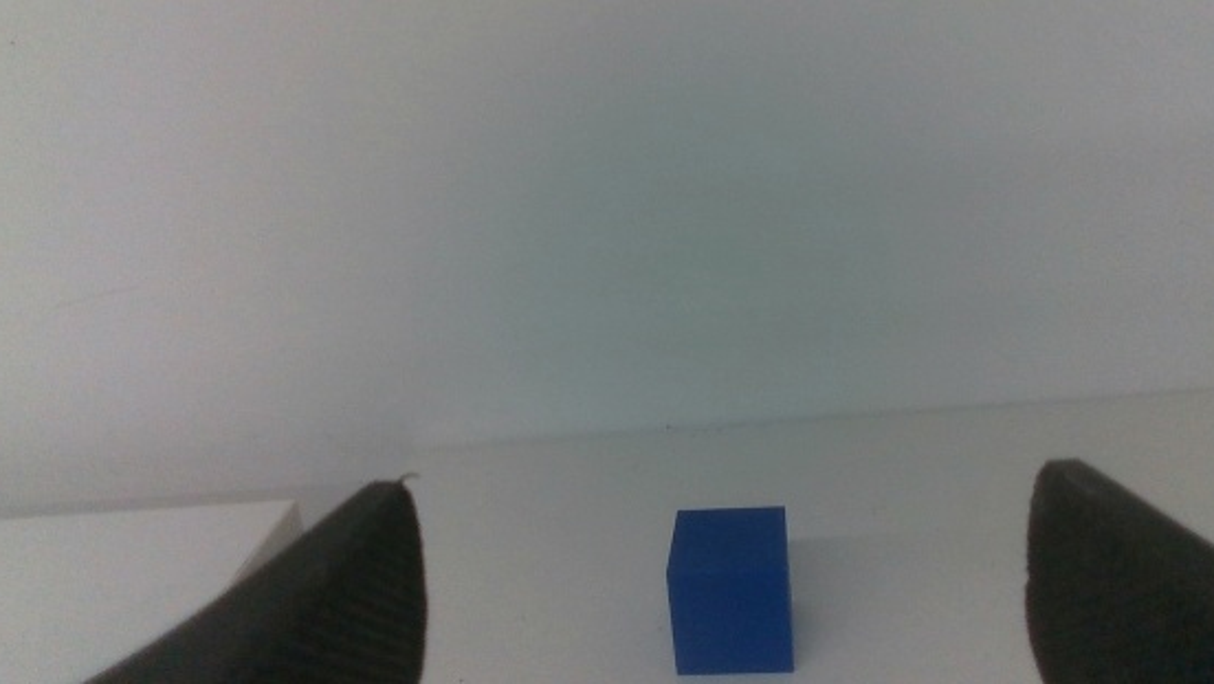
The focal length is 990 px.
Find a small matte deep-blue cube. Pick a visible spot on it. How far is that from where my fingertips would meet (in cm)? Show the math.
Where the fingertips would meet: pixel (725, 548), depth: about 11.9 cm
Small matte deep-blue cube: pixel (729, 564), depth: about 41.6 cm
Forward = object depth - fingertip depth = 41.6 - 11.9 = 29.7 cm
Right of the fingertips: about 1.2 cm
Down from the fingertips: about 8.4 cm
Straight-line distance = sqrt(forward^2 + right^2 + down^2) = sqrt(29.7^2 + 1.2^2 + 8.4^2) = 30.9 cm
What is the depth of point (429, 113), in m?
0.598
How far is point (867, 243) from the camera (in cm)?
62.3
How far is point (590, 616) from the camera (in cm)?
48.1
